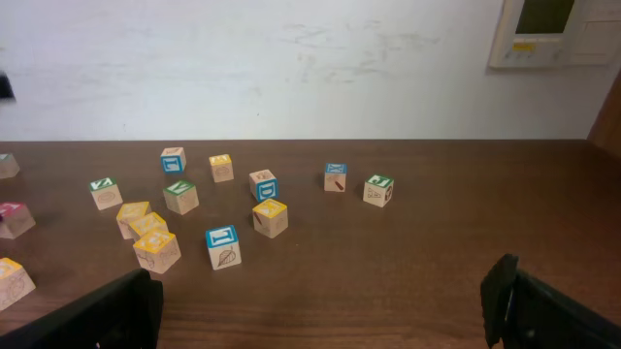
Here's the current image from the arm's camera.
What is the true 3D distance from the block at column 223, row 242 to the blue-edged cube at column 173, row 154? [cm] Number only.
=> 23.8
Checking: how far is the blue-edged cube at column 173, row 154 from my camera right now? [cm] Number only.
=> 49.6
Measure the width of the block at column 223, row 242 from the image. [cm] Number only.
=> 2.9
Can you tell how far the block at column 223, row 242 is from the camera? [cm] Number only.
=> 32.2
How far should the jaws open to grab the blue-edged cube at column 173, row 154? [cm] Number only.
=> 3.6
